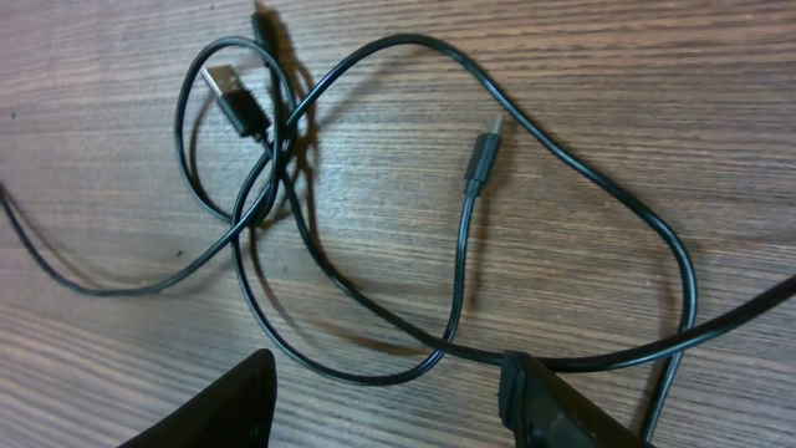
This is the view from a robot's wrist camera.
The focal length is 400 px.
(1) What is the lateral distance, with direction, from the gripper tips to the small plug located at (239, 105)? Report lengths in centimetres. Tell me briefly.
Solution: Something like 6.2 centimetres left.
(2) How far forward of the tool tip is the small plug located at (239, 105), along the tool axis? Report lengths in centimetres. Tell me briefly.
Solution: 9.3 centimetres in the pointing direction.
